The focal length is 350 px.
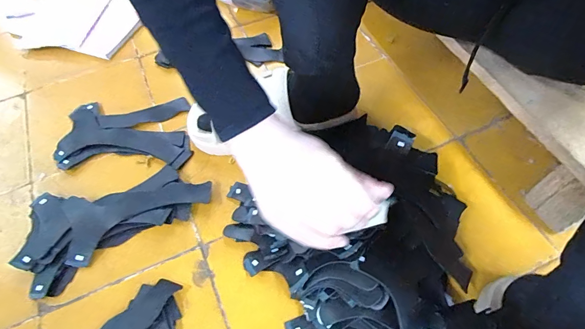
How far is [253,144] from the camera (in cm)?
29.7

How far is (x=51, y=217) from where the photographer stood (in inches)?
18.20

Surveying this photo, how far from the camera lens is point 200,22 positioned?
284 millimetres

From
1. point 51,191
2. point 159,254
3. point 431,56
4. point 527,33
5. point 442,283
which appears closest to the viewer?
point 527,33

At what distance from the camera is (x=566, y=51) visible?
34.3 centimetres

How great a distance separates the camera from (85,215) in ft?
1.51

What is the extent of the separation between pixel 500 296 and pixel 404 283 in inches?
3.97

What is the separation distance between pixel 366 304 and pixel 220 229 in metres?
0.21

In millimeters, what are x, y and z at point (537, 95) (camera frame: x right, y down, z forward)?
(293, -82, 423)

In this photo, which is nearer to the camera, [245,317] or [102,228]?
[245,317]

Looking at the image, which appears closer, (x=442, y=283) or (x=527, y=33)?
(x=527, y=33)

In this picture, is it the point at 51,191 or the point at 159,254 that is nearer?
the point at 159,254

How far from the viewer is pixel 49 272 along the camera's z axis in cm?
42.7

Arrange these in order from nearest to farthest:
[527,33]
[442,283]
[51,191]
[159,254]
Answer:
[527,33]
[442,283]
[159,254]
[51,191]

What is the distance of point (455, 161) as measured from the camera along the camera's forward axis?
51.0 cm

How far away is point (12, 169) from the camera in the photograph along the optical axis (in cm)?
52.8

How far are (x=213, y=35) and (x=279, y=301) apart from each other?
0.30 m

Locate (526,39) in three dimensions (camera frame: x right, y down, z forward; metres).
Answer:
(0.238, -0.127, 0.360)

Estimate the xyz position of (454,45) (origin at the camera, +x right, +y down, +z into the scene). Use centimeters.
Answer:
(22.4, -16.4, 48.8)

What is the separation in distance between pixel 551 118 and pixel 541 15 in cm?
12.9

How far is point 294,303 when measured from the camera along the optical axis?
41.0cm

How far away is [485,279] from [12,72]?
1328mm

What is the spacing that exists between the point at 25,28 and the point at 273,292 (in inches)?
27.74
